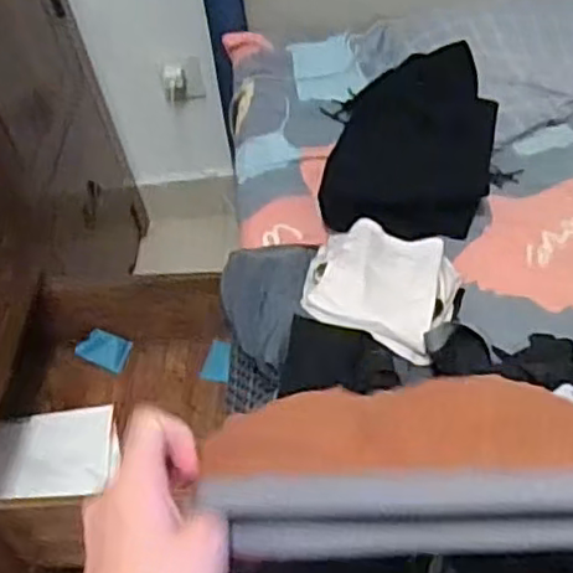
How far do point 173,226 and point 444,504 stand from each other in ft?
5.346

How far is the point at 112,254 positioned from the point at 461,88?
33.85 inches

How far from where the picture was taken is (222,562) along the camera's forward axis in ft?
1.308

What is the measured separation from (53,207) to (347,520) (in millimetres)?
1073

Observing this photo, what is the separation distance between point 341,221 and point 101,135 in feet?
2.449

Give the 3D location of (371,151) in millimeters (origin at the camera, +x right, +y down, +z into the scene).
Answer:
(114, -180, 1062)

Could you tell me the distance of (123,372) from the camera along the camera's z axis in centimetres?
134.3

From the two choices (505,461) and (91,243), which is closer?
(505,461)

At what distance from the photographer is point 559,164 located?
1112 mm

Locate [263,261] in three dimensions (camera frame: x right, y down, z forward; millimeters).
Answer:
(-27, -31, 969)

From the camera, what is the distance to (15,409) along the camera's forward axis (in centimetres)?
129.3

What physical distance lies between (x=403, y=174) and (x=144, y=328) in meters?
0.548

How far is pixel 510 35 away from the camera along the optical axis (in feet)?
3.895

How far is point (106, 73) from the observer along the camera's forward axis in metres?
1.612

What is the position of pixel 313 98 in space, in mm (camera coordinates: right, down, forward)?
(42, -290, 1239)

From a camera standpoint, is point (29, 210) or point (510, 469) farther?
point (29, 210)

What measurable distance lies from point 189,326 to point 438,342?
611mm

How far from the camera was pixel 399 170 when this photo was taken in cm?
105.0

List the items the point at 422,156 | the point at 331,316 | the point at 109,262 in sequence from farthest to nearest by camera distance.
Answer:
the point at 109,262 → the point at 422,156 → the point at 331,316

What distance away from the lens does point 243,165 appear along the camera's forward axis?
1210mm

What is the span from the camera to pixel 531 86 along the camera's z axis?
1159 millimetres

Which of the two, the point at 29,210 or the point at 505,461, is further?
the point at 29,210

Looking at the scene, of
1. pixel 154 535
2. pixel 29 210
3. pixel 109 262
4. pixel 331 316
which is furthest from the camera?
pixel 109 262
